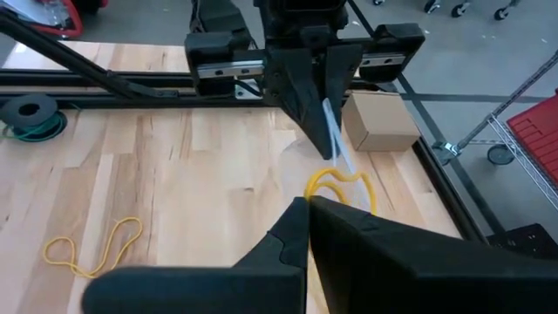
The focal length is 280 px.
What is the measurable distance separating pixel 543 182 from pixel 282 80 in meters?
1.319

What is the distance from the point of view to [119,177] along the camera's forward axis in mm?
401

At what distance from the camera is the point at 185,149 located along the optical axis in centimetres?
44.8

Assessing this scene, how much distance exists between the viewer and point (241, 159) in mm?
457

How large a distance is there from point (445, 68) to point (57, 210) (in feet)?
8.307

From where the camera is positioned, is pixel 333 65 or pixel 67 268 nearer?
pixel 333 65

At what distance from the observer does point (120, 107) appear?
1.553 feet

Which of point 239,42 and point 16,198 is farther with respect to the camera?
point 16,198

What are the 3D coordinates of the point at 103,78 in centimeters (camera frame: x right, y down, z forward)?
(-27.0, -12.3, 42.7)

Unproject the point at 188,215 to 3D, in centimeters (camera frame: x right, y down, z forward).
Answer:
(-12.5, 7.8, 38.7)

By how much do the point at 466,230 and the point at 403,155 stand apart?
0.522ft

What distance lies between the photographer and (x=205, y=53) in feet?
0.650

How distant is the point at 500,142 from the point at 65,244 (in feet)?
6.272

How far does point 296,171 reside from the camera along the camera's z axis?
46.2 centimetres

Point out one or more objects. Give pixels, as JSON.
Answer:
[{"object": "bag", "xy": [348, 164]}]

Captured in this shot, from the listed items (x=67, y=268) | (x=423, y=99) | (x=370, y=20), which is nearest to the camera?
(x=67, y=268)

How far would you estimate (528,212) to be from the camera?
1.428 m

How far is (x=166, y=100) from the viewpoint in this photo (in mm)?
483
